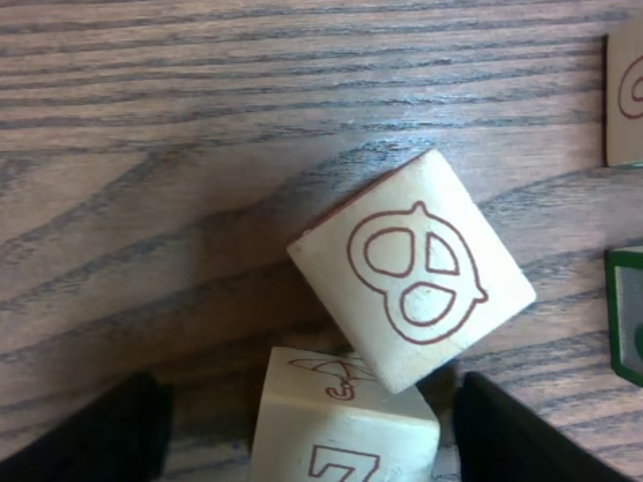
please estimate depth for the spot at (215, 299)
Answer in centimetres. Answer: 10.0
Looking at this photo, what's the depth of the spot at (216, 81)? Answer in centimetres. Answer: 9.8
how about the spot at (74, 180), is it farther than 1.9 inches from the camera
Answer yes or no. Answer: Yes.
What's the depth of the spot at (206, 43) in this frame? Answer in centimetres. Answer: 9.8
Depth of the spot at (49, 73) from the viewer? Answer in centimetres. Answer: 9.7
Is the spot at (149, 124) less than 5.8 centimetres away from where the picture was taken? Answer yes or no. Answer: No.
